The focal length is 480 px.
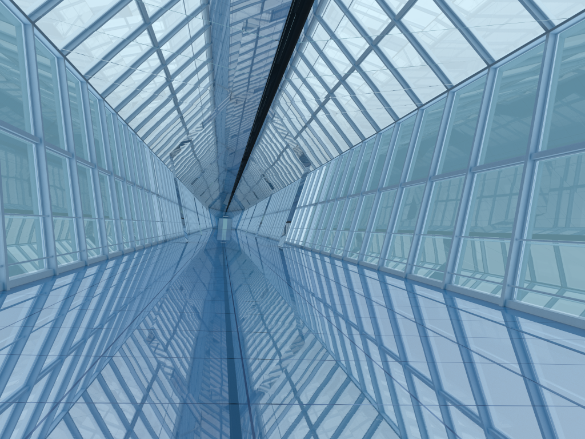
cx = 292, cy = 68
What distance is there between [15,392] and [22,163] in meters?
27.0

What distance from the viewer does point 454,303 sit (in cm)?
713

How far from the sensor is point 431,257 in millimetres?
29301

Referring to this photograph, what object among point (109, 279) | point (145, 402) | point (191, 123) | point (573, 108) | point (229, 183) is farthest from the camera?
point (573, 108)

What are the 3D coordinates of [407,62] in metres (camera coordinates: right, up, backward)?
(2.18, 0.13, -9.15)

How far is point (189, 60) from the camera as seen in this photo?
30.0 feet

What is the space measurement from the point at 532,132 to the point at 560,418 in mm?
5843

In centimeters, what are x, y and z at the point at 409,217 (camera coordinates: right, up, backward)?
(714, -905, -2942)

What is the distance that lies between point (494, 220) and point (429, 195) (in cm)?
2650

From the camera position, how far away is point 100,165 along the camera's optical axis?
25097 mm

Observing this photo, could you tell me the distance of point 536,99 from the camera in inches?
322

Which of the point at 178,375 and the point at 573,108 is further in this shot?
the point at 573,108

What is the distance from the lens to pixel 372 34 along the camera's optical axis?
733 centimetres

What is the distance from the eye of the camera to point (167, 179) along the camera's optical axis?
24590mm

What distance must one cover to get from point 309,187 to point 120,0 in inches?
785

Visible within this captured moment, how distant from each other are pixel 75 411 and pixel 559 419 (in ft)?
8.53

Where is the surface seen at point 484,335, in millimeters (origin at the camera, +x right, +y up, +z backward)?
(1948, -2700, -4902)

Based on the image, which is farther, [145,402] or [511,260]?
[511,260]

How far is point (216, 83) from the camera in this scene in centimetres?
1017

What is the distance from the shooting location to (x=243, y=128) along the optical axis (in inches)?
555

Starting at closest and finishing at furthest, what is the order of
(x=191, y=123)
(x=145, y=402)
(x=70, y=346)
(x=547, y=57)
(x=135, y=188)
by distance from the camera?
(x=145, y=402) → (x=70, y=346) → (x=547, y=57) → (x=191, y=123) → (x=135, y=188)

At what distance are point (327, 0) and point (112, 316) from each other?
4.14m

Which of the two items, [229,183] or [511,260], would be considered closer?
[511,260]
